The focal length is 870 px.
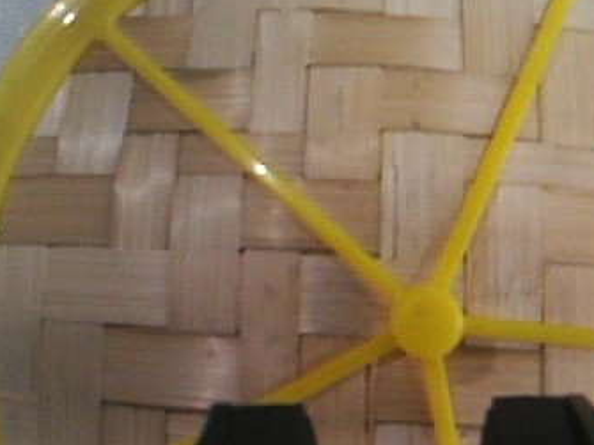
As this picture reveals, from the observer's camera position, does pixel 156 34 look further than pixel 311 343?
Yes

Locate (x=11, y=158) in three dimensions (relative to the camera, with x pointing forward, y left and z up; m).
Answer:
(0.203, 0.063, 0.014)

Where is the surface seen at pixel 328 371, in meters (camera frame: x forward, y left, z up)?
(0.177, -0.006, -0.030)

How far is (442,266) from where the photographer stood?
0.17 meters

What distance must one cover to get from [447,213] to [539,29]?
0.05 meters

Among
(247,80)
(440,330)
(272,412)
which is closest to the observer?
(272,412)

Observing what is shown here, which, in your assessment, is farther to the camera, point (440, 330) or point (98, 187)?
point (98, 187)

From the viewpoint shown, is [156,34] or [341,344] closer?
[341,344]

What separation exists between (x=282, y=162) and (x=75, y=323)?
0.06m

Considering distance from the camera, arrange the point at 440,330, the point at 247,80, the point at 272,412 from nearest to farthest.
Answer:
1. the point at 272,412
2. the point at 440,330
3. the point at 247,80

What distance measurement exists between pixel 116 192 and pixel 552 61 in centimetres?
9.9

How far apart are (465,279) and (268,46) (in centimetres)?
6.7

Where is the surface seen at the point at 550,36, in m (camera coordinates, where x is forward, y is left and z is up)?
(0.188, -0.056, 0.041)

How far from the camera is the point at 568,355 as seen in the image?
0.17m

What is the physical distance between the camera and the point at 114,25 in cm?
20.3

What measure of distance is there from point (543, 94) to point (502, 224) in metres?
0.03

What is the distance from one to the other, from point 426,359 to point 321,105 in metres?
0.06

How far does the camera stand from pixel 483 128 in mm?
182

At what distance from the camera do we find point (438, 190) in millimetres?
179

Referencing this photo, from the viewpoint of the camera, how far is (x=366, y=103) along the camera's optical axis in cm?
18.6

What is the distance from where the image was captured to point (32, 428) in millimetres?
195

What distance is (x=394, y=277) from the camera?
0.17 metres

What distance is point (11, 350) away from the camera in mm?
197
